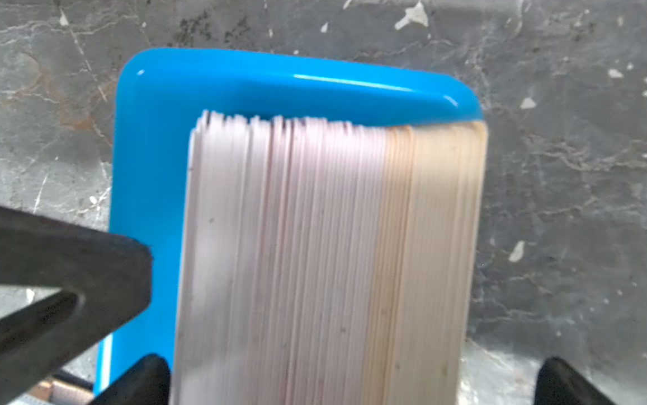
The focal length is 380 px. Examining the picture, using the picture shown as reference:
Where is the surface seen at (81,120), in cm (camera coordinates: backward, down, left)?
(-15.8, -3.2, 9.6)

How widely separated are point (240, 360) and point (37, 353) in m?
0.040

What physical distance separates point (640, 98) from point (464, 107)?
0.074m

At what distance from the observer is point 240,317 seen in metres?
0.090

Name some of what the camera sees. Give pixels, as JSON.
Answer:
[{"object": "small blue tray", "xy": [282, 78]}]

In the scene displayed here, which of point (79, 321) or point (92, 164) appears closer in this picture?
point (79, 321)

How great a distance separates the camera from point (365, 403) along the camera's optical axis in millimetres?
86

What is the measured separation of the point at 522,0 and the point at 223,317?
0.404 ft

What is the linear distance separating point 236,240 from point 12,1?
157mm

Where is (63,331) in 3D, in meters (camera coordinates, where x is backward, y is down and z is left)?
(-0.088, 0.024, 0.054)

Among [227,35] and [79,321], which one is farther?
[227,35]

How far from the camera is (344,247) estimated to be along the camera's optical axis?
0.272ft

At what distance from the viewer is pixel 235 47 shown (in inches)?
5.43

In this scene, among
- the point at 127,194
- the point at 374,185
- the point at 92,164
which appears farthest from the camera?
the point at 92,164

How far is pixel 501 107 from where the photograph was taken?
11.7 cm

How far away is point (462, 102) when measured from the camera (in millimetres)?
78

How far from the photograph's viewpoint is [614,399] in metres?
0.119

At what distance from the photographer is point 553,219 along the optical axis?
117 mm
